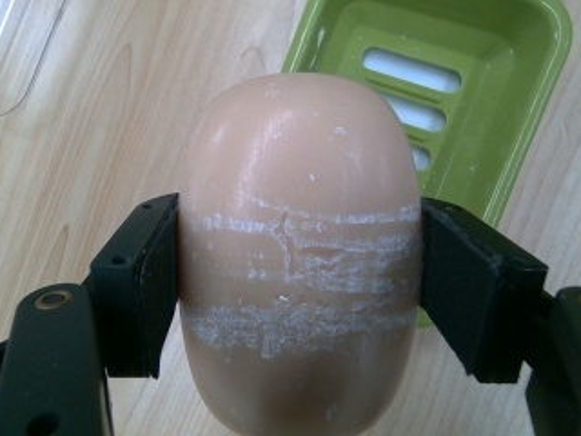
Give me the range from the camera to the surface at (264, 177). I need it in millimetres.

74 mm

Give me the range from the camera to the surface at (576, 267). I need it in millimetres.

172 mm

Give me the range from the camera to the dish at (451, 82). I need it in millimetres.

164 mm

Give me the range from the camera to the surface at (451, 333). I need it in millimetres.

81 mm

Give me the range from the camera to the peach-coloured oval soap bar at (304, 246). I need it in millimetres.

75 mm

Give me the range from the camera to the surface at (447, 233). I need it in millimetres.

82 mm

